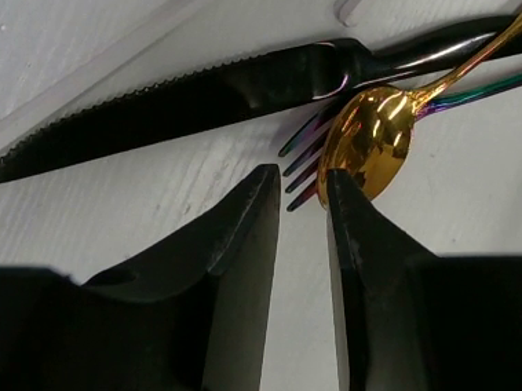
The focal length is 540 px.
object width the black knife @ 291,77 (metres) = 0.018
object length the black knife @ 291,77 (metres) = 0.179
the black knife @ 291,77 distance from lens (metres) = 0.174
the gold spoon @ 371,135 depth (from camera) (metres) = 0.182
